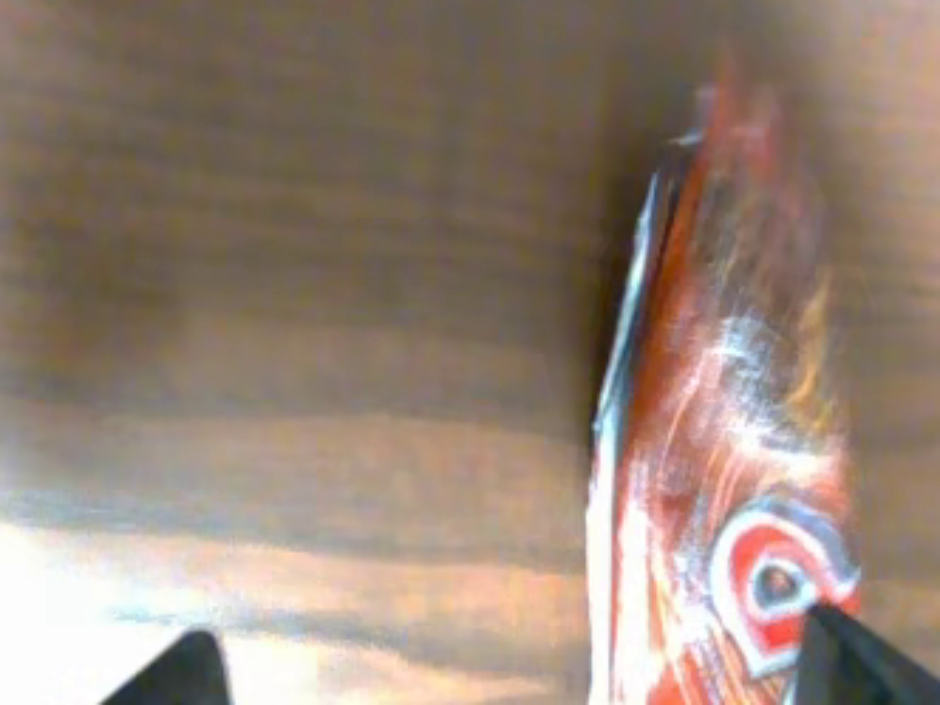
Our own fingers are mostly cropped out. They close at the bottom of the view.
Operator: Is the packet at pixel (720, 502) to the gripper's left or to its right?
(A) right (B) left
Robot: A
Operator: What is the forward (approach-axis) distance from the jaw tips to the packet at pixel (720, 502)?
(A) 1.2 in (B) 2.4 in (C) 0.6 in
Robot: B
